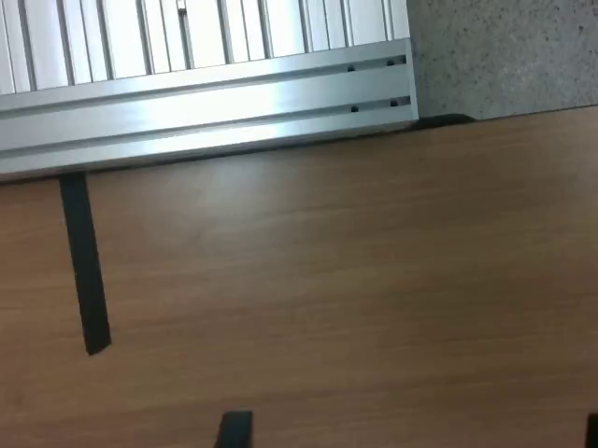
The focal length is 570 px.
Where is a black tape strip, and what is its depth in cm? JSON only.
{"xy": [84, 261], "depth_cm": 50.6}
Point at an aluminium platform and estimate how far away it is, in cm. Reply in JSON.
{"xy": [206, 94], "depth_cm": 46.0}
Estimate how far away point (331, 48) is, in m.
0.465
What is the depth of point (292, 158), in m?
0.492
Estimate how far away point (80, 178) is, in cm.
50.3
